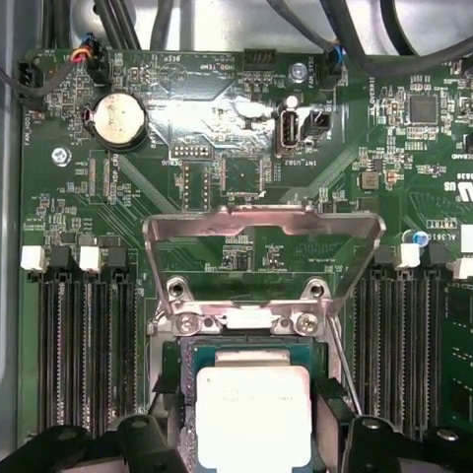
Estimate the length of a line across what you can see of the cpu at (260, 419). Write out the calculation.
Real size ≈ 4.1 cm
Edge pixels: (195, 419), (310, 419)
Size in the image = 310 - 195 = 115 px
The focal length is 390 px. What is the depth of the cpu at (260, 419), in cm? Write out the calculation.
Distance = focal length · real size / size in the image = 390 · 4.1 / 115 = 13.9 cm
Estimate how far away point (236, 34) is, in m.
0.17
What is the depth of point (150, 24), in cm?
17.5
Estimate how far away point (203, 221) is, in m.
0.15
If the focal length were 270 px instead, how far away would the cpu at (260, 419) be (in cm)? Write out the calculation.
Distance = focal length · real size / size in the image = 270 · 4.1 / 115 = 9.6 cm
